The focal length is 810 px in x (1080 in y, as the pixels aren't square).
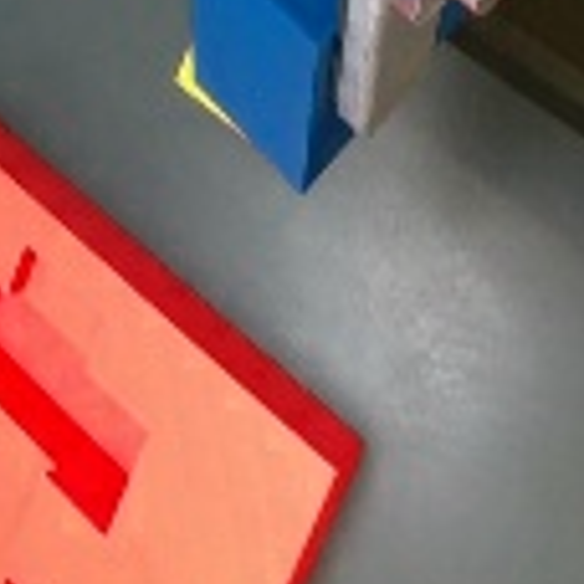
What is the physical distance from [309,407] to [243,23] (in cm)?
18.9

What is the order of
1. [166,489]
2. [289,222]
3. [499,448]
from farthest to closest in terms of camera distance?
[289,222] → [499,448] → [166,489]

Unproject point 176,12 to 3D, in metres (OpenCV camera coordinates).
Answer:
(-0.051, -0.093, 0.348)

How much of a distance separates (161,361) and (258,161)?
82mm

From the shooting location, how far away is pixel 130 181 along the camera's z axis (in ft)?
1.164

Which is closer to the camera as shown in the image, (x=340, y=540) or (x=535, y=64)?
(x=535, y=64)

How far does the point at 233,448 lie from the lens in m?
0.285

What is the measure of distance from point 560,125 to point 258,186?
0.398ft

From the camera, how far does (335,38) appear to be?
0.437 feet

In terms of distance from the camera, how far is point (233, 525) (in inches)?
11.24

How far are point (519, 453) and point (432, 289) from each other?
5.5cm

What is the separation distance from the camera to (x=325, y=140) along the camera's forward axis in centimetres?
15.0

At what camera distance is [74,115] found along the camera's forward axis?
363mm

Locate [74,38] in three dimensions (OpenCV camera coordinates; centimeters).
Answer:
(-10.2, -8.9, 36.3)

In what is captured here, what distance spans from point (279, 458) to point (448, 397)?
0.075m

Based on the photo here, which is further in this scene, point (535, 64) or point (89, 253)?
point (89, 253)

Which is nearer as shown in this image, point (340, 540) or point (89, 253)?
point (89, 253)

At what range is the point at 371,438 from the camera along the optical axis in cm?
32.6

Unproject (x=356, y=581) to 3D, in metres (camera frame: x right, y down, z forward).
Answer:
(0.025, 0.084, 0.328)

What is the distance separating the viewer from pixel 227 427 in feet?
0.937

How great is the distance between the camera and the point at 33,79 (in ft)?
1.211

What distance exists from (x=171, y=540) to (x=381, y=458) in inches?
3.39

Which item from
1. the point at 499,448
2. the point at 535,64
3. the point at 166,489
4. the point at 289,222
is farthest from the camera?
the point at 289,222
